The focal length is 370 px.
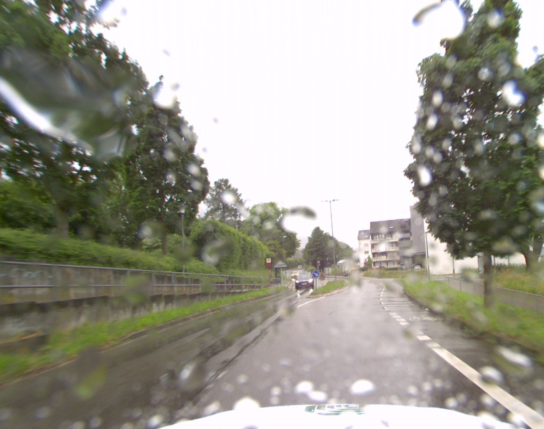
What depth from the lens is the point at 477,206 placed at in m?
10.9

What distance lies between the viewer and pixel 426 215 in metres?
12.6

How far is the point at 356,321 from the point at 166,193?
56.4 feet

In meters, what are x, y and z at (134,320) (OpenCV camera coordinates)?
(-4.10, 3.26, 11.79)

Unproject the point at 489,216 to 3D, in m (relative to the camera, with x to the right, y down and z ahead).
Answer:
(7.55, 0.04, 11.97)

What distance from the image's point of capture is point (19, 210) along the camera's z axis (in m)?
19.4

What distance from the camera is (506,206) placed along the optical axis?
13.1 m

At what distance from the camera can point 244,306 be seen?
21.0 metres

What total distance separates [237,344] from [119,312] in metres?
5.61

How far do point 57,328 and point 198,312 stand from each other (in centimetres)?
599

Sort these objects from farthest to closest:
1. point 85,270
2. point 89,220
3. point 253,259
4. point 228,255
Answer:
1. point 253,259
2. point 228,255
3. point 89,220
4. point 85,270

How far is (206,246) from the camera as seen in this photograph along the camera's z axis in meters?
31.2

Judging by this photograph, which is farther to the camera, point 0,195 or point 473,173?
point 0,195

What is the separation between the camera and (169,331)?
12.1 meters

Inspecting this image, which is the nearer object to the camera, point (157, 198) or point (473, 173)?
point (473, 173)

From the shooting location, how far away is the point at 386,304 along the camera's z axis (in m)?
14.5

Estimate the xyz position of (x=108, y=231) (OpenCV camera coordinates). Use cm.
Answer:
(-1055, 130, 2660)

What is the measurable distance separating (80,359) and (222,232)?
24.3 metres

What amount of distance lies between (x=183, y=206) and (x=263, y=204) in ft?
190

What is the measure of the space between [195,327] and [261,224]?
2437 inches

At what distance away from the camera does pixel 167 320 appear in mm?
12518

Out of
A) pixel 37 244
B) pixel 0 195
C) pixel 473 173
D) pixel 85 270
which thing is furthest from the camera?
pixel 0 195

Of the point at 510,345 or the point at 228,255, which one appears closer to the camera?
the point at 510,345
